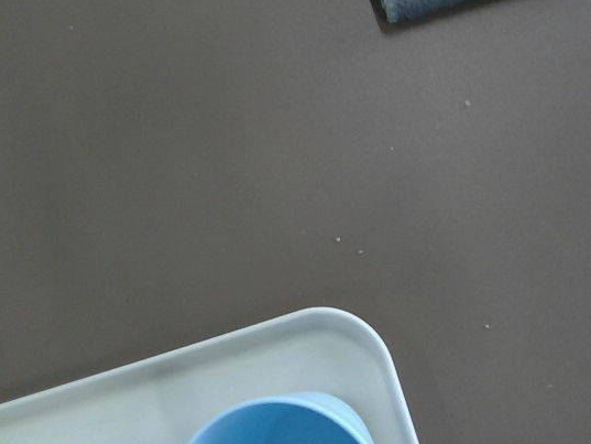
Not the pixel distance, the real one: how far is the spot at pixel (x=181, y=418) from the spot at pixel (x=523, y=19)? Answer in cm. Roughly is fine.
27 centimetres
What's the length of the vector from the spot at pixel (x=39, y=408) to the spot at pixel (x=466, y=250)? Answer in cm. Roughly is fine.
23 centimetres
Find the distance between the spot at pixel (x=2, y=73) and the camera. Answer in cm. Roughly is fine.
31 centimetres
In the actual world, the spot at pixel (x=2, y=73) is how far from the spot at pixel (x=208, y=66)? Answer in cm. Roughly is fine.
13 centimetres
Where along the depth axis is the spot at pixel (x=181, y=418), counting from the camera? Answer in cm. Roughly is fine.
25 centimetres
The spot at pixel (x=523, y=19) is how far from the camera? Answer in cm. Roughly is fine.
26 centimetres
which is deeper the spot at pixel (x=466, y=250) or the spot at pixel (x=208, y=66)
the spot at pixel (x=208, y=66)
